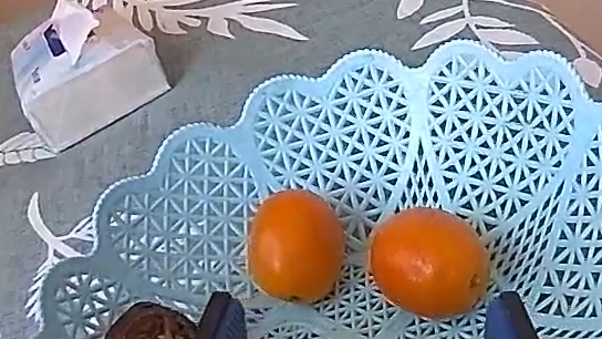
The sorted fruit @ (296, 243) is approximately 3.6 centimeters in width.
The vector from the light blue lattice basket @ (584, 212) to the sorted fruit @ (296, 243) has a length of 10.0 centimeters.
